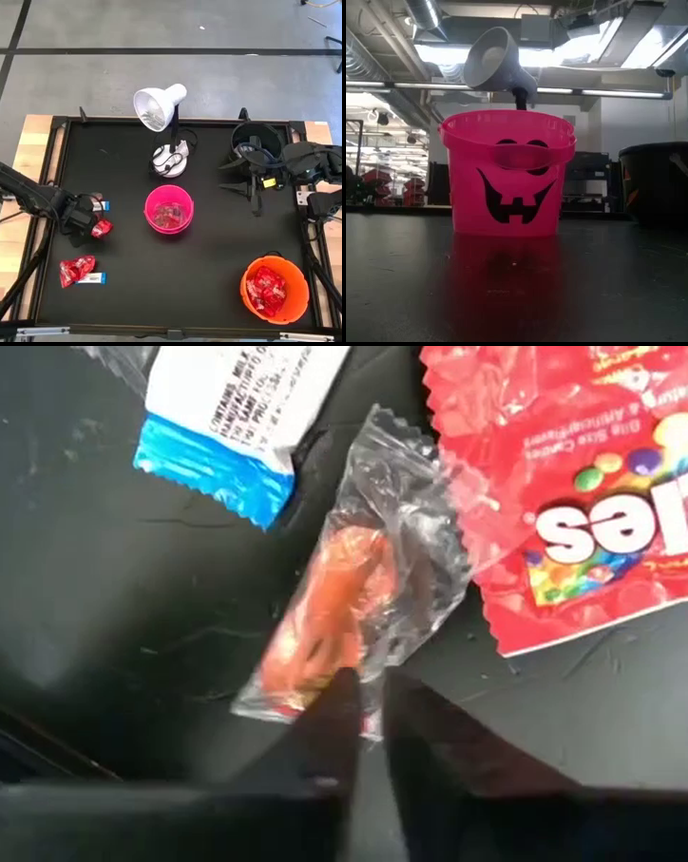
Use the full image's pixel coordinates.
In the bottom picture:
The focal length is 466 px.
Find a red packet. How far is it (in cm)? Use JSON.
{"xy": [606, 490], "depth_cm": 8.1}
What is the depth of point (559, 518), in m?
0.08
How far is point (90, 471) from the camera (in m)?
0.10
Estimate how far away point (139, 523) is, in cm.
10.7
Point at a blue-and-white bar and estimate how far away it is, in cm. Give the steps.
Position in the image: (230, 410)
Edges: (150, 373), (303, 436)
Span in the image = √((303 − 150)² + (436 − 373)²) = 165 px
Real span ≈ 3.0 cm
Depth = focal length × real span / span in the image = 466 × 3.0 / 165 = 8.5 cm
